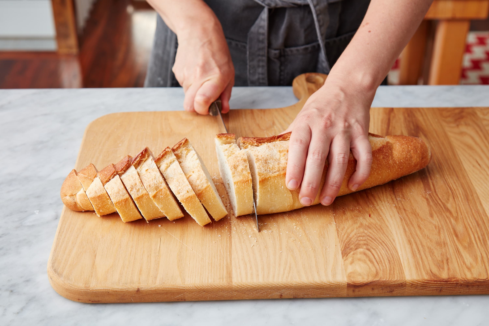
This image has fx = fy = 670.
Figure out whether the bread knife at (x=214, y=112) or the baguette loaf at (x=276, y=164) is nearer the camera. baguette loaf
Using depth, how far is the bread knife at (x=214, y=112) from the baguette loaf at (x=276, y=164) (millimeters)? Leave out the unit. 162
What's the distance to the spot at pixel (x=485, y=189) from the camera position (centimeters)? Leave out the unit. 74.7
